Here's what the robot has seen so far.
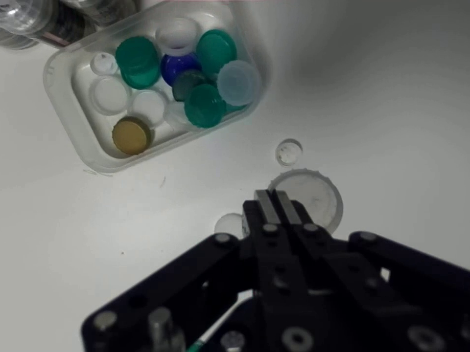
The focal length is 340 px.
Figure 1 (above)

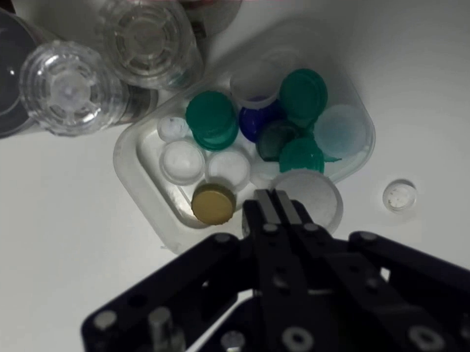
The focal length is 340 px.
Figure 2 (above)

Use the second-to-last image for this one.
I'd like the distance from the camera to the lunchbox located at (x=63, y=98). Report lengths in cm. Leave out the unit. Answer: 33.4
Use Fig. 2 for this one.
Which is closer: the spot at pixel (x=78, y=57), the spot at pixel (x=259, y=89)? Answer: spot at pixel (x=78, y=57)
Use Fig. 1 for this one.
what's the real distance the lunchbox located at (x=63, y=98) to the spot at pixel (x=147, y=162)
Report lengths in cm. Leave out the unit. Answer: 10.8
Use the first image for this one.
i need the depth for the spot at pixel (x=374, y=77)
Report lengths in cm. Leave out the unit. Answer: 35.8
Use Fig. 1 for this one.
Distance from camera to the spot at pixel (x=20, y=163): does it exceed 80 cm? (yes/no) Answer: no
